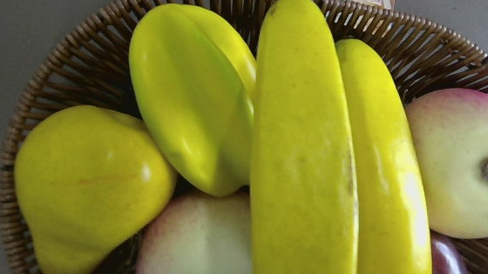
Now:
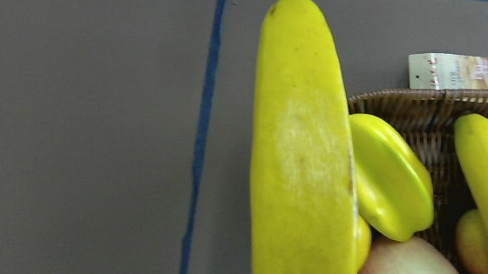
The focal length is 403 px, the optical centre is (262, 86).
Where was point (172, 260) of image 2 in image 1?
out of view
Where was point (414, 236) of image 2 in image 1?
[240, 191]
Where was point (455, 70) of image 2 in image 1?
out of view
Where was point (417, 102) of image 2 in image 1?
hidden
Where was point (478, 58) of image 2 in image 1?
out of view
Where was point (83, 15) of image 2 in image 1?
out of view
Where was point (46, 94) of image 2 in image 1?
out of view
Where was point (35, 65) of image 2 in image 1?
out of view
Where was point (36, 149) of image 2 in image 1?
out of view
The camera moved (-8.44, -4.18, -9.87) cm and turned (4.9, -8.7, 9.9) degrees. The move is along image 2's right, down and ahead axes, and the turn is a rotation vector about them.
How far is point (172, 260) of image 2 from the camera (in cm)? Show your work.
Same point in image 1: out of view, so can't triangulate
Depth ≈ 36.2 cm
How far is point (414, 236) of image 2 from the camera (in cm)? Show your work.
Same point in image 1: (240, 191)
Lens distortion: small
Corrected for the turn = (240, 191) rotated by (-4.9, 8.7, -9.9) degrees = (323, 226)
Parallax in x = 323 − 414 = -91 px
Pixels from centre = 323 − 262 = 61 px
Depth = (focal length × move right − pixels from centre × move ahead) / parallax = (403 × (-8.44) − 61 × (-9.87)) / (-91) = (-3401.32 − (-602.07)) / (-91) = -2799.25 / (-91) = 30.8 cm
